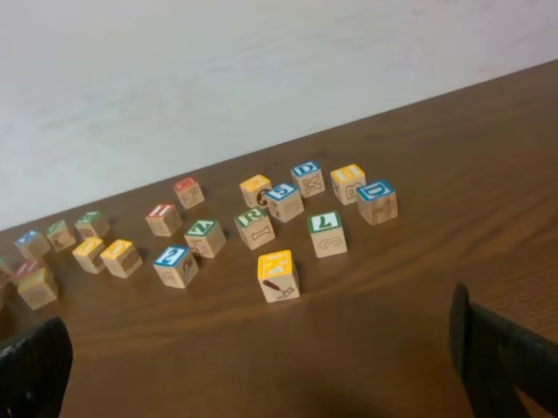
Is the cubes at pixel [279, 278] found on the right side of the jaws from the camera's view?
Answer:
Yes.
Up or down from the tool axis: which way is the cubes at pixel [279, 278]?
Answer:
It's down.
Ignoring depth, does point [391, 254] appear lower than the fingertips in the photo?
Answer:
No.
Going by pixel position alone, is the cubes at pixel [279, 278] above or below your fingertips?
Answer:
The cubes at pixel [279, 278] appears above the fingertips in the shot.
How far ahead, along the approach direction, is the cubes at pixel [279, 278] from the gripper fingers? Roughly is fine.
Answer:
0.19 m or so.
